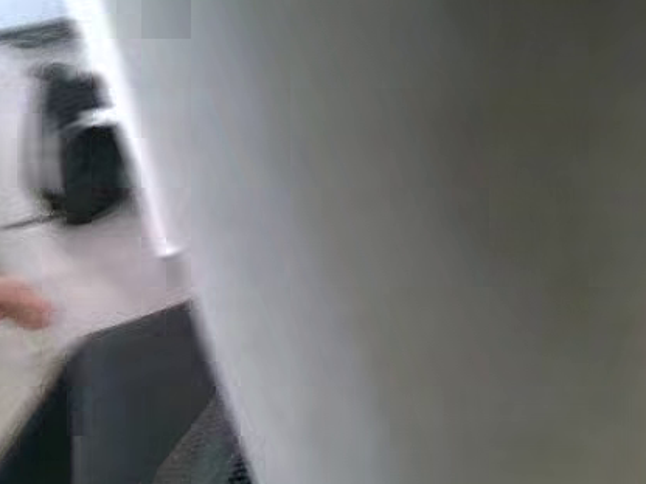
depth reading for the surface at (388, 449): 0.059 m
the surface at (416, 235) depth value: 0.050 m
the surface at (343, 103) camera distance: 0.047 m
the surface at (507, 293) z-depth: 0.051 m
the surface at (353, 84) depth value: 0.046 m
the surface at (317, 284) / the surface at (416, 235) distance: 0.010 m
